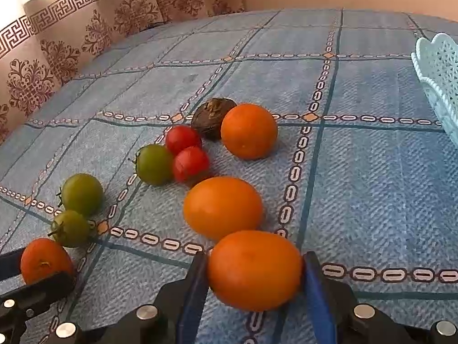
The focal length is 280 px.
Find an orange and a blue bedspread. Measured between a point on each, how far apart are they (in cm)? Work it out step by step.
Orange: at (255, 268), depth ≈ 10.5 cm
Blue bedspread: at (365, 182), depth ≈ 16.3 cm
Gap across the image ≈ 7.7 cm
Depth gap = 16.3 - 10.5 = 5.8 cm
Straight-line distance = sqrt(gap across the image^2 + depth gap^2) = sqrt(7.7^2 + 5.8^2) = 9.6 cm
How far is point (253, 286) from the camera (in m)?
0.104
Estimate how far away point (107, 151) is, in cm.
24.4
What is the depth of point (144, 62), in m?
0.383
